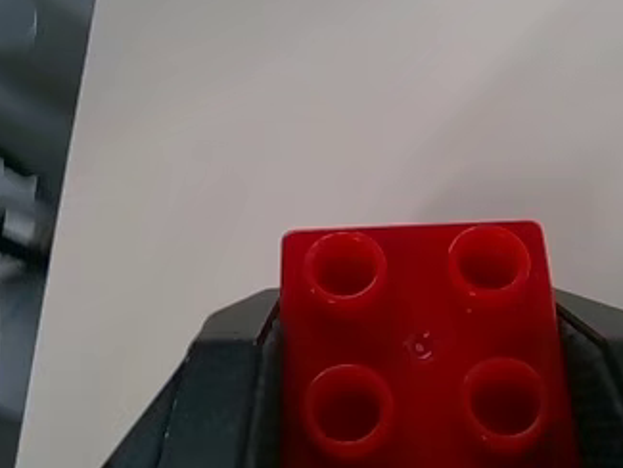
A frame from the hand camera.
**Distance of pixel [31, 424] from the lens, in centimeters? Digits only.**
13.9

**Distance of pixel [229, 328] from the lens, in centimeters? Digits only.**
8.1

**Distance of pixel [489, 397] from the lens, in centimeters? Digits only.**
7.7

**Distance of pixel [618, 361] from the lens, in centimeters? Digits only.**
6.9

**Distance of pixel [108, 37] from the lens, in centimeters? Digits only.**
18.8

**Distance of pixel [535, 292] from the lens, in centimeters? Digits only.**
8.3

